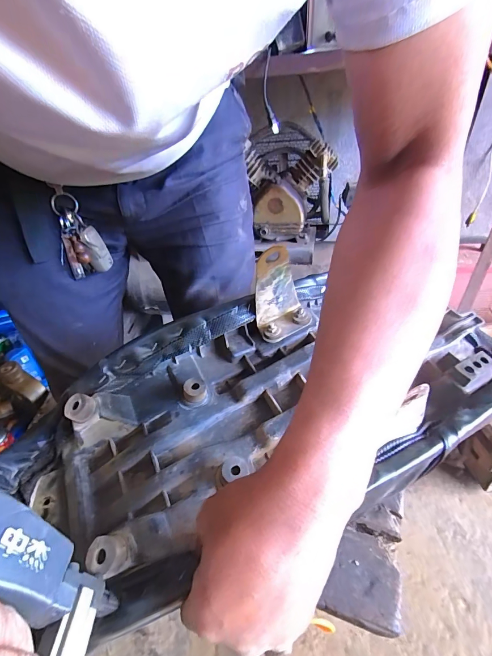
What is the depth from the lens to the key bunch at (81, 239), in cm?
45.1
